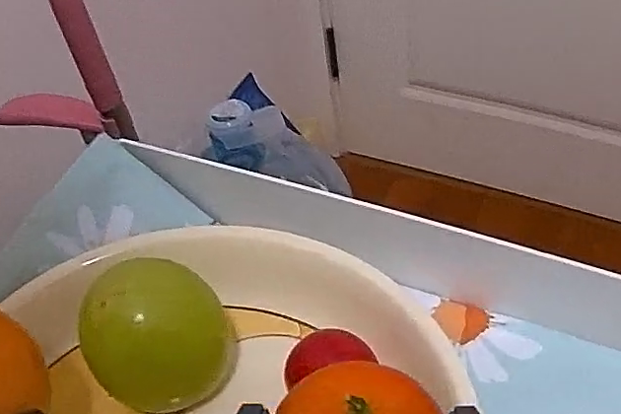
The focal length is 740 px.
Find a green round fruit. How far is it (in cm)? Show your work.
Location: (155, 330)
Endpoints: (118, 262), (190, 406)
Size in the image = sqrt((190 - 118)^2 + (406 - 262)^2) = 161 px
Real size: about 5.5 cm
Depth = focal length * real size / size in the image = 740 * 5.5 / 161 = 25.3 cm
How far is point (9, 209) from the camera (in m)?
0.843
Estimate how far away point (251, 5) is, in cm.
119.1
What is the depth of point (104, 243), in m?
0.297
